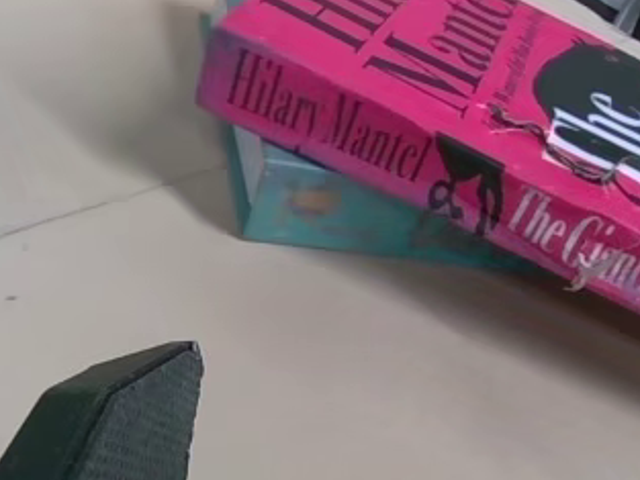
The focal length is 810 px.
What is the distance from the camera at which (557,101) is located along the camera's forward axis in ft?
0.93

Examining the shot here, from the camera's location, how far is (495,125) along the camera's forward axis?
0.25m

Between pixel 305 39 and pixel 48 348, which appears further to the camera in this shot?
pixel 305 39

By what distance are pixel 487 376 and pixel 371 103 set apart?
0.09m

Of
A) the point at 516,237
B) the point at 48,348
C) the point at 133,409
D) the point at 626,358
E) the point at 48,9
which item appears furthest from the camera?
the point at 48,9

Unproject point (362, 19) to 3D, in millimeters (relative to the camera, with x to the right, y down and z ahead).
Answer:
(15, -75, 282)

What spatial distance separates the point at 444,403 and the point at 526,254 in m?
0.05

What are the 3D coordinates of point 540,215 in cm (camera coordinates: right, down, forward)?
(6.5, -0.7, 23.4)

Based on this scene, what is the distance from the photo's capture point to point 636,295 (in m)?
0.24

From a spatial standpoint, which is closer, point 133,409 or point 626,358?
point 133,409

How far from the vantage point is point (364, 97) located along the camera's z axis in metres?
0.24

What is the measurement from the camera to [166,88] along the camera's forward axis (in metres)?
0.33

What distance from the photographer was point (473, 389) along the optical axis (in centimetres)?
24.5

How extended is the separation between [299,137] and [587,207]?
0.09 m

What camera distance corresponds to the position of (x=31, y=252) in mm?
231

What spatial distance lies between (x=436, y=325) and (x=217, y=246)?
7.6cm

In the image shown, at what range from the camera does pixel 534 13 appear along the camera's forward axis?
1.150 feet

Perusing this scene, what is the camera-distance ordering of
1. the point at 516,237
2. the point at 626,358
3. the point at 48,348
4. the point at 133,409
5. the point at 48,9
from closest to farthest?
the point at 133,409 < the point at 48,348 < the point at 516,237 < the point at 626,358 < the point at 48,9

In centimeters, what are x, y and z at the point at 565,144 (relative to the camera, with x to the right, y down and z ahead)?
(8.0, -3.1, 25.8)

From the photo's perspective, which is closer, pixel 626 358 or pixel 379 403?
pixel 379 403

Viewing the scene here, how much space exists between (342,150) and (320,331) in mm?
56

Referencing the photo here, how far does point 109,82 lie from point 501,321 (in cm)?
17.2

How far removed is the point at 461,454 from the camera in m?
0.22
